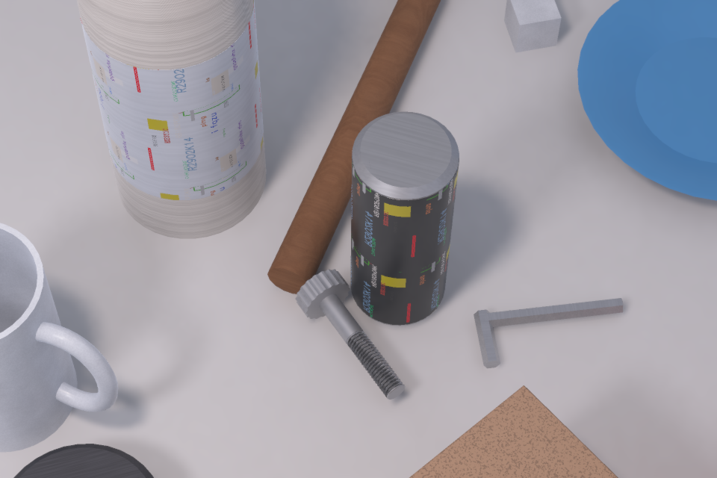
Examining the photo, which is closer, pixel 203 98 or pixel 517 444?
pixel 517 444

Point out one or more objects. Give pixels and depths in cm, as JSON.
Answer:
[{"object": "can", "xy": [402, 216], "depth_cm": 77.1}, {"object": "cube", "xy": [532, 24], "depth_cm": 95.3}]

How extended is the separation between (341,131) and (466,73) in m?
0.10

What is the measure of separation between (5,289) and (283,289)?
15.4 cm

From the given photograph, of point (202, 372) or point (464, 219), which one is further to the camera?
point (464, 219)

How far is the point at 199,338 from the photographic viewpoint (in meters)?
0.86

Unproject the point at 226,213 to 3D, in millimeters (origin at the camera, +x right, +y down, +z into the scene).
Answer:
(-75, -15, 888)

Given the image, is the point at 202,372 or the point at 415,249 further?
the point at 202,372

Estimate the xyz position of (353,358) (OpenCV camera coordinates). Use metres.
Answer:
(-0.003, 0.065, 0.858)

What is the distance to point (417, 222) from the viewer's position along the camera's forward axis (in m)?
0.78

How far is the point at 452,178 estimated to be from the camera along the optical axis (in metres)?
0.77

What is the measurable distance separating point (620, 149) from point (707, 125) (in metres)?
0.07

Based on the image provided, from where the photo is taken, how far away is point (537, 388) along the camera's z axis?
0.85 m

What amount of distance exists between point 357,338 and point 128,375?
126 millimetres

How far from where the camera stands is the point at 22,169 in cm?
92.3

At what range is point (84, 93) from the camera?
953mm

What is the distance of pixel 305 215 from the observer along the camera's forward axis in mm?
878

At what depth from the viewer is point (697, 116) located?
3.096ft
